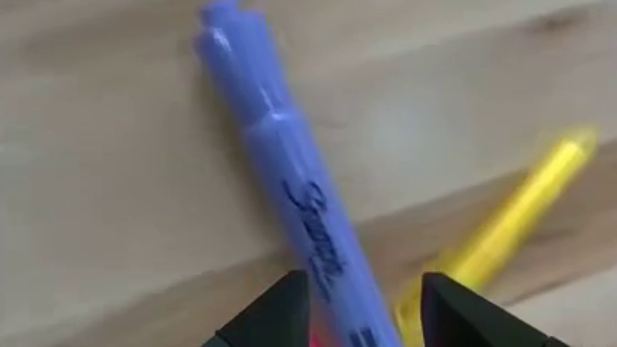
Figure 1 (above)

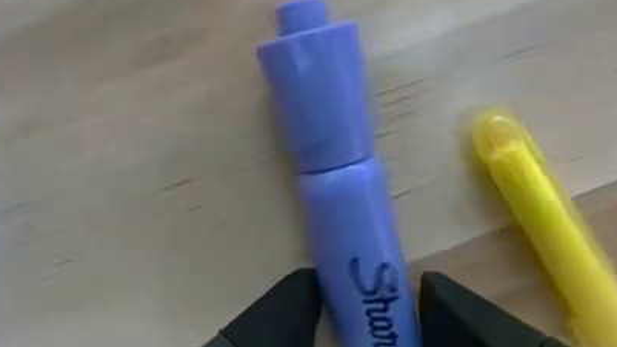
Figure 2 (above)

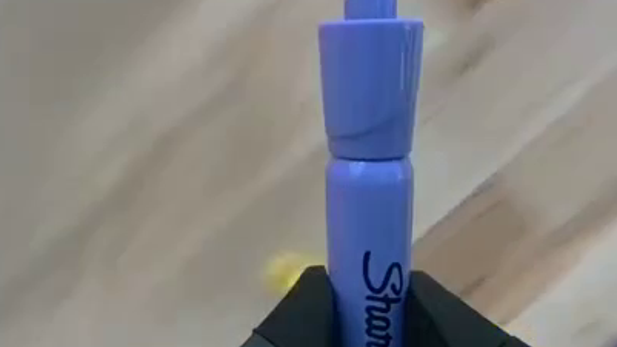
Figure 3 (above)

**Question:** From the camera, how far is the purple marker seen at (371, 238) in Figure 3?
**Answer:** 8.1 cm

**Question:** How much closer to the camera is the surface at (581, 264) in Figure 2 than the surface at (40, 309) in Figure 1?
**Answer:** 3.4 cm

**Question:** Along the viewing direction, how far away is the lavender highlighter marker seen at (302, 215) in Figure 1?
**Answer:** 12.5 cm

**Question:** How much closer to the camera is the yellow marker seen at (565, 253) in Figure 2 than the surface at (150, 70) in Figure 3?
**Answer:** 4.6 cm

